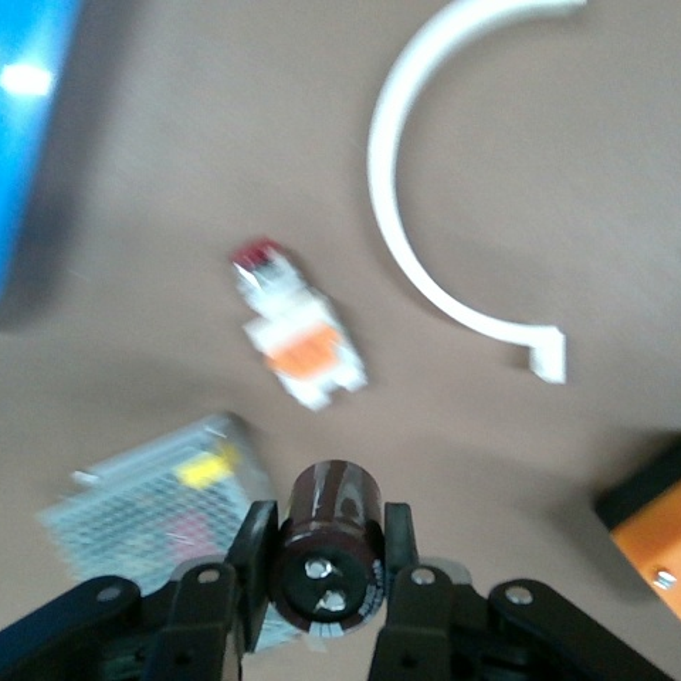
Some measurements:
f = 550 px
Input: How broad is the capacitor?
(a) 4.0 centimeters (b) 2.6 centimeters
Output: b
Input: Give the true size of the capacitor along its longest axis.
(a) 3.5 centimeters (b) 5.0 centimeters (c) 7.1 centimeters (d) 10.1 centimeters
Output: b
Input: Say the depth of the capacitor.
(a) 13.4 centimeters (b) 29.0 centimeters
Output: a
